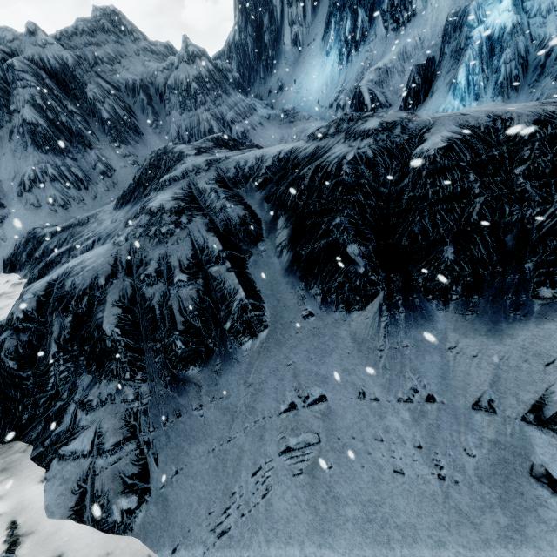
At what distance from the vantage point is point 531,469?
229 cm

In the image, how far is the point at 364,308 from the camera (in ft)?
12.5

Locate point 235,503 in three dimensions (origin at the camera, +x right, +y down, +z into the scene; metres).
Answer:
(-0.42, 2.22, 2.75)

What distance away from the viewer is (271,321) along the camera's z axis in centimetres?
406

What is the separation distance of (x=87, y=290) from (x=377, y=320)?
4975mm

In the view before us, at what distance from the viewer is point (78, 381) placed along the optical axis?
421 centimetres

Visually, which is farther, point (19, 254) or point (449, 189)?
point (19, 254)

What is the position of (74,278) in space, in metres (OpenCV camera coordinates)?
(-3.96, -0.01, 5.41)

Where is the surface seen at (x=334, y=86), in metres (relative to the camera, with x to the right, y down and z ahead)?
(3.88, -13.25, 19.23)

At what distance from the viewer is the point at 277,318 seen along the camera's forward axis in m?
4.09

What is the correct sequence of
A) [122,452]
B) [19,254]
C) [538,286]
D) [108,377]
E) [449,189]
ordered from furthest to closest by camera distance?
[19,254] → [108,377] → [449,189] → [122,452] → [538,286]

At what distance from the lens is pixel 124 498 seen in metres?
2.95

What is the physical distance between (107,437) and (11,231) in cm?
1541

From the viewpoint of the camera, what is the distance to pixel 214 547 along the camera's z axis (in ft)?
8.41

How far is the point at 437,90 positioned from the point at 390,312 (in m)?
11.5

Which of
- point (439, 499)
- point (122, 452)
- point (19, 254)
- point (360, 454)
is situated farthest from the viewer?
point (19, 254)

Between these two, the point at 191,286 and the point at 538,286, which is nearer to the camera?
the point at 538,286

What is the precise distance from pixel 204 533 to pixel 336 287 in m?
3.13

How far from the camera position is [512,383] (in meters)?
2.68

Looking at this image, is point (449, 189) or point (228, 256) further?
point (228, 256)

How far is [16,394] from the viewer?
452cm

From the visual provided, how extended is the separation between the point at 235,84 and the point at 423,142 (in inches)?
1051

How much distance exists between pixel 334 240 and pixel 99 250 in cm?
522
